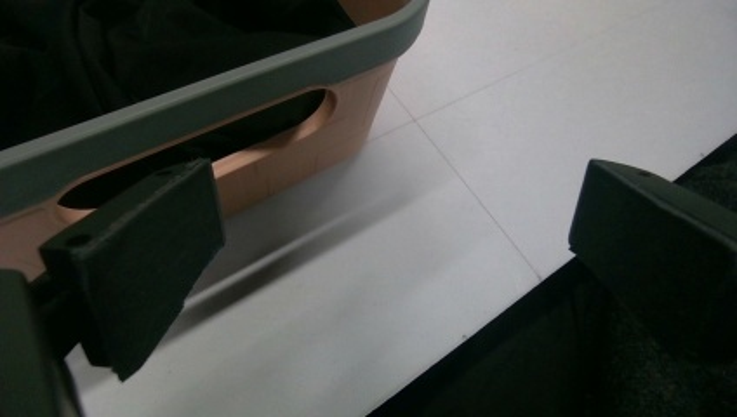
the depth at the basket located at (209,96)?
Options: 197 mm | 93 mm

93 mm

So how far is the spot at pixel (127,388) from the basket located at (209,96)?
Options: 116 mm | 234 mm

116 mm

The spot at pixel (115,68) or the spot at pixel (167,181), farther from camera?
Options: the spot at pixel (167,181) | the spot at pixel (115,68)

the spot at pixel (115,68)

Need to know the nearer one: the spot at pixel (134,391) or the spot at pixel (638,346).
Options: the spot at pixel (134,391) | the spot at pixel (638,346)

the spot at pixel (134,391)

Say the depth of the spot at pixel (127,388).
Options: 66 mm | 138 mm

138 mm

